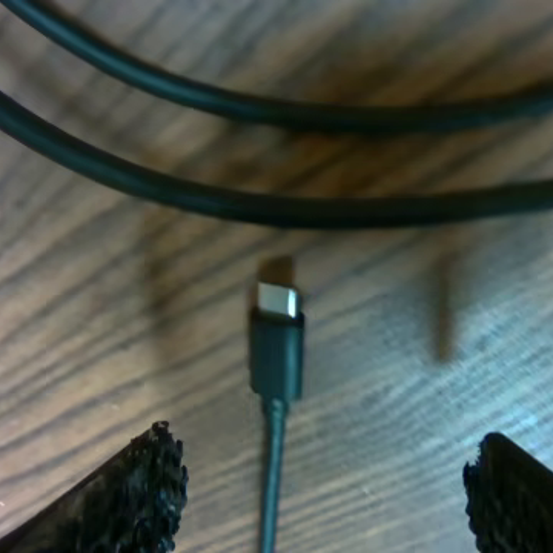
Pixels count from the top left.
For the small silver connector, give the up-or-down offset from the gripper's boresight in the wrist image.
2 centimetres up.

The small silver connector - right of the hand or not?
Nope.

Estimate how much forward motion is left before the fingertips draw level with the small silver connector.
Roughly 2 centimetres.

